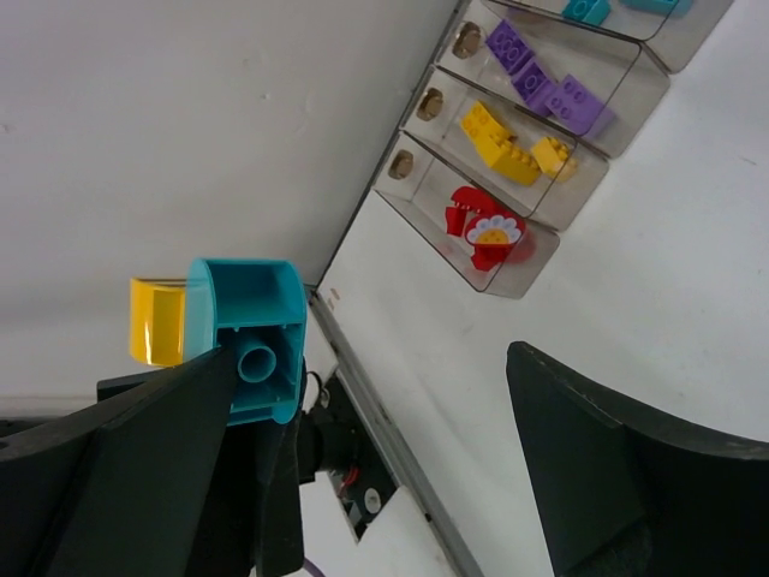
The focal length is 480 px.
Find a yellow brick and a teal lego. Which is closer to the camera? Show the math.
Yellow brick: at (550, 153), depth ≈ 42.8 cm
Teal lego: at (246, 305), depth ≈ 15.6 cm
Depths: 15.6 < 42.8
Closer to the camera: teal lego
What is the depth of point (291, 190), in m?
0.732
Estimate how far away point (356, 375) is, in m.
0.665
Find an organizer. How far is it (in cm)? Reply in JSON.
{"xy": [589, 81], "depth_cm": 44.6}
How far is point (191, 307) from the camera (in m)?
0.164
